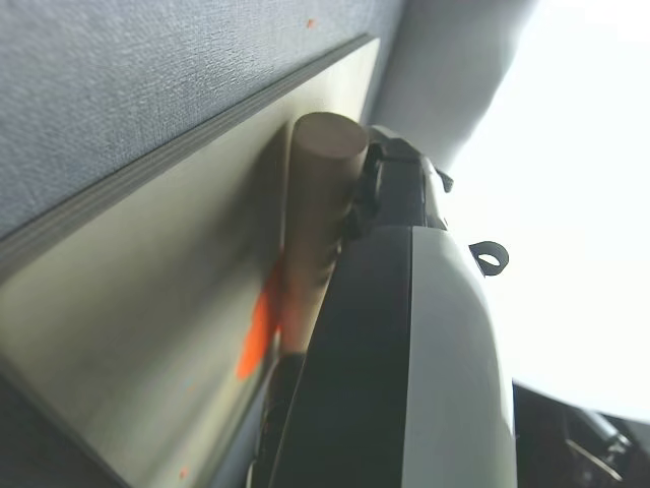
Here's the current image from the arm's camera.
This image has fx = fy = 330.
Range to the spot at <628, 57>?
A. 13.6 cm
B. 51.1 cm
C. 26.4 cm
C. 26.4 cm
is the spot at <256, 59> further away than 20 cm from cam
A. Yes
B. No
B. No
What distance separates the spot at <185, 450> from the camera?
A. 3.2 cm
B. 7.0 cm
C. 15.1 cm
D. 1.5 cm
C. 15.1 cm
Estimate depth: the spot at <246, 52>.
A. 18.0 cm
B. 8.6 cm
B. 8.6 cm
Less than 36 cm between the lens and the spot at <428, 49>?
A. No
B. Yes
B. Yes
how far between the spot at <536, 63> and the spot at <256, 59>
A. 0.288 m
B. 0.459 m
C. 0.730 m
A. 0.288 m
